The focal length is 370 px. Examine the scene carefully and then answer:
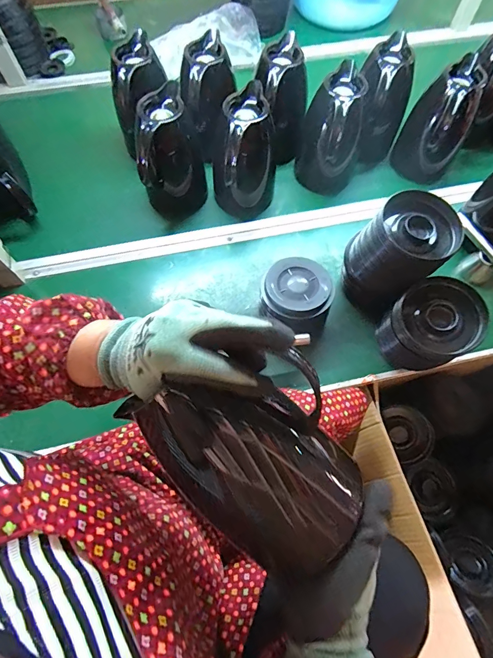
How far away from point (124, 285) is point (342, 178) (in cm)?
51.2

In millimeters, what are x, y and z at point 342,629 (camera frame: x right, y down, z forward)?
(71, 221, 272)

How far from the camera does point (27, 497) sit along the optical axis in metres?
0.26

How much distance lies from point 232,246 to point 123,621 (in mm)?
623

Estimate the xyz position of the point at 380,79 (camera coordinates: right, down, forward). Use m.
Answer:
(0.249, -0.462, 0.685)

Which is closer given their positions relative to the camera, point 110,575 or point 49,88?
point 110,575

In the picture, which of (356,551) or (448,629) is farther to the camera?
(448,629)

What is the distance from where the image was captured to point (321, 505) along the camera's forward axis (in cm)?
32.6

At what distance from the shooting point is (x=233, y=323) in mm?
269

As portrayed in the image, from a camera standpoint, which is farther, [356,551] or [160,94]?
[160,94]

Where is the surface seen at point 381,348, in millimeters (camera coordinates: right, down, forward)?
(247, 35, 674)

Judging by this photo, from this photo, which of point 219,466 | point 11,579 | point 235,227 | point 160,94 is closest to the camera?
point 11,579

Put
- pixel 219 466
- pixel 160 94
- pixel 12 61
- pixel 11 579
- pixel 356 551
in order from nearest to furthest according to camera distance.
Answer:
pixel 11 579
pixel 356 551
pixel 219 466
pixel 160 94
pixel 12 61

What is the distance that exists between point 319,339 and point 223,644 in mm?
443

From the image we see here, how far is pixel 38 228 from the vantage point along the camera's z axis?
30.54 inches

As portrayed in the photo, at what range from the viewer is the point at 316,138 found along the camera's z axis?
75.5cm

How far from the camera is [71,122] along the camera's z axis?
33.84 inches

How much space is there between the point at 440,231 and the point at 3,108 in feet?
3.24

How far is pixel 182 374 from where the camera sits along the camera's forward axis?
0.27 m

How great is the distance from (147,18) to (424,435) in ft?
4.27

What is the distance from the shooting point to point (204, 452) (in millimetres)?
344

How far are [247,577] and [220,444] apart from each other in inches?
9.18

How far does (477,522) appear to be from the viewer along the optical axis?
2.521 ft
